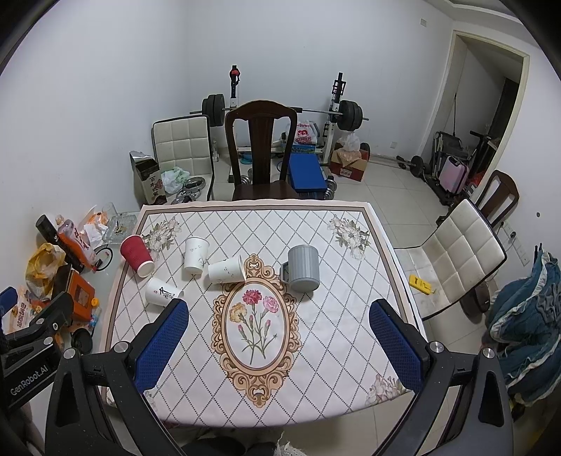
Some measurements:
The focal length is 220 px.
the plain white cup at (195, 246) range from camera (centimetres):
56.0
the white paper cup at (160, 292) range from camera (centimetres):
46.3
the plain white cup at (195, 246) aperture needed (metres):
0.063
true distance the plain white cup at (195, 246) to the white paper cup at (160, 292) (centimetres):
16.0
